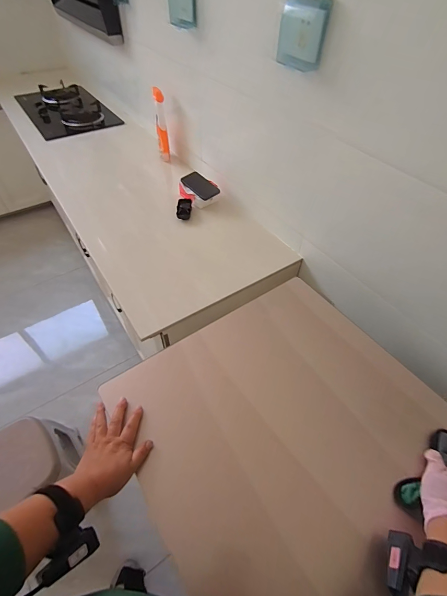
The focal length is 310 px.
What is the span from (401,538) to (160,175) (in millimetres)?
1649

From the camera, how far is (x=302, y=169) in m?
0.842

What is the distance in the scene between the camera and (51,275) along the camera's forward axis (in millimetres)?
1709

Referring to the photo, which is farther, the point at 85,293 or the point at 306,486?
the point at 85,293

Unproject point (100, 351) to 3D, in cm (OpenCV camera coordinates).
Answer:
(-59.7, 26.0, 149.1)

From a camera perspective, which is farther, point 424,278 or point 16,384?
point 16,384

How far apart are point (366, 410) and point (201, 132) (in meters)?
1.056

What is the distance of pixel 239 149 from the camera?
98.5 cm

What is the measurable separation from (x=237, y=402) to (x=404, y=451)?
0.955ft

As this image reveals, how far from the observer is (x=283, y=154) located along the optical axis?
86.3 centimetres

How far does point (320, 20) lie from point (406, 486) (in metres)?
0.840

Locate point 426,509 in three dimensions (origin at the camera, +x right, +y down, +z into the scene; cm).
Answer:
(27.7, 29.0, 42.0)

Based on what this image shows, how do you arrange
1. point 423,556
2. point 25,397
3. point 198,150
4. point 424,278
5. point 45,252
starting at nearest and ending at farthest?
1. point 423,556
2. point 424,278
3. point 198,150
4. point 25,397
5. point 45,252

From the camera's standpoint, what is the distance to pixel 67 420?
1.287 metres

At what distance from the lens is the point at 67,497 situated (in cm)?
39.9

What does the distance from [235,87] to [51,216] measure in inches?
57.88

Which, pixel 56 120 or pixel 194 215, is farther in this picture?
pixel 56 120

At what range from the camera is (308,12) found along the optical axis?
1.985 feet

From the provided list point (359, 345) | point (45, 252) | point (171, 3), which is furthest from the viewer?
point (45, 252)

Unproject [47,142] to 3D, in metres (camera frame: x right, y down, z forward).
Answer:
(-0.771, -0.684, 1.348)

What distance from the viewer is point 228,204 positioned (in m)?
1.073

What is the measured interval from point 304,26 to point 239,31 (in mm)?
267

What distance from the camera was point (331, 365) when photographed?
627 mm
